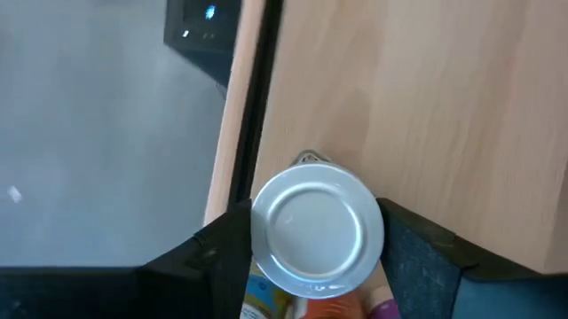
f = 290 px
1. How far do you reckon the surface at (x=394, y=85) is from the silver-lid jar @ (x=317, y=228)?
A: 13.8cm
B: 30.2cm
A: 13.8cm
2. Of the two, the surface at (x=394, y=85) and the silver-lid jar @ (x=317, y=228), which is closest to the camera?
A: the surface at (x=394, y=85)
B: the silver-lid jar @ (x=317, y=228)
B: the silver-lid jar @ (x=317, y=228)
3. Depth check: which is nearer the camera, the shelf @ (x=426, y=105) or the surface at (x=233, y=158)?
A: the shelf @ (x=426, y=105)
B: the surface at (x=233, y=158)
A: the shelf @ (x=426, y=105)
